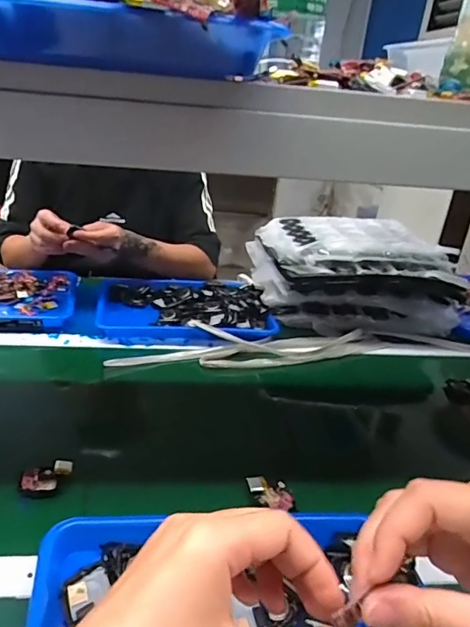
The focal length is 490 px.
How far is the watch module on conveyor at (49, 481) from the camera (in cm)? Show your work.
Endpoints: (19, 487), (73, 468)
Actual span ≈ 6.3 cm
Span in the image = sqrt((73 - 19)^2 + (487 - 468)^2) = 57 px
Depth = focal length * actual span / span in the image = 490 * 6.3 / 57 = 54.2 cm
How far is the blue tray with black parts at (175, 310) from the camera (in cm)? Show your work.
Endpoints: (94, 322), (279, 324)
Actual span ≈ 34.9 cm
Span in the image = sqrt((279 - 94)^2 + (324 - 322)^2) = 185 px
Depth = focal length * actual span / span in the image = 490 * 34.9 / 185 = 92.4 cm
